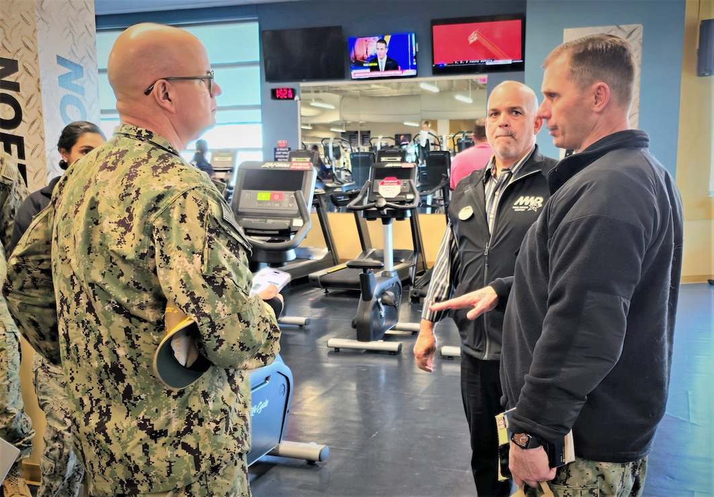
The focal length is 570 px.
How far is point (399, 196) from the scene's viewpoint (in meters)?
5.53

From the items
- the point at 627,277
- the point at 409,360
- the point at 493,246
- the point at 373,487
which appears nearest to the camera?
the point at 627,277

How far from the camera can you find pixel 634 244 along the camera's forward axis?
1104 mm

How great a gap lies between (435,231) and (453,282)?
530cm

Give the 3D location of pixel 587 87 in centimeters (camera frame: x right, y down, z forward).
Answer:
(51, -35, 126)

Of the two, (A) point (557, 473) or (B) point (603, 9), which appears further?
(B) point (603, 9)

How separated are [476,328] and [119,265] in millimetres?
1323

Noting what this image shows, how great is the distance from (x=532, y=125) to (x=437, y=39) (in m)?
7.83

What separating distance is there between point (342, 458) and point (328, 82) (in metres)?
8.29

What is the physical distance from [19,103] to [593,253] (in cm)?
271

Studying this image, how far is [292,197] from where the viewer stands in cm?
426

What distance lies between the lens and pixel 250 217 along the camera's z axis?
4.28 meters

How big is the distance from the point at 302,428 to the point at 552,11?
21.2 feet

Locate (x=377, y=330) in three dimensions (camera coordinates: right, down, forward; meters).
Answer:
(0.17, 0.69, 4.83)

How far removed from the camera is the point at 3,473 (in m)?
1.49

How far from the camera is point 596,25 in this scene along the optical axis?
7.32 meters

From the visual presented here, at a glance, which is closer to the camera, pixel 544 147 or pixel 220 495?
pixel 220 495

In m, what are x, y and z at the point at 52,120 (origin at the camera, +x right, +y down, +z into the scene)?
(-1.48, -0.62, 2.79)

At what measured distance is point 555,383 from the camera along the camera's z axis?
1.13 m

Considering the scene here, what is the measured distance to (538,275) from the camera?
50.2 inches

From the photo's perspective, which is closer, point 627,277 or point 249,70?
point 627,277

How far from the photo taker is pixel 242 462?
1369 mm

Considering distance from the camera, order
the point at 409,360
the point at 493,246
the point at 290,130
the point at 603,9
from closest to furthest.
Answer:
the point at 493,246 < the point at 409,360 < the point at 603,9 < the point at 290,130
